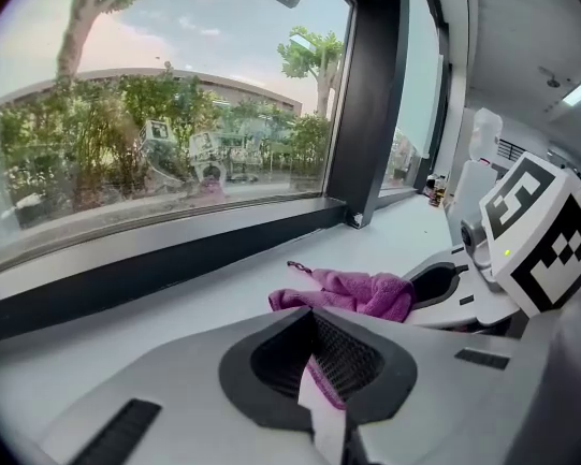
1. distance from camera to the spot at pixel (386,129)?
26 cm, roughly.
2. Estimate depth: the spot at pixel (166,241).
Maybe 16 cm.
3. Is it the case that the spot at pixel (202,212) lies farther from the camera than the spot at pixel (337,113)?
nope
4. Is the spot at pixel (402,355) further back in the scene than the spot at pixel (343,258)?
nope
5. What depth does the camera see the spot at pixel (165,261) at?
Roughly 16 cm.
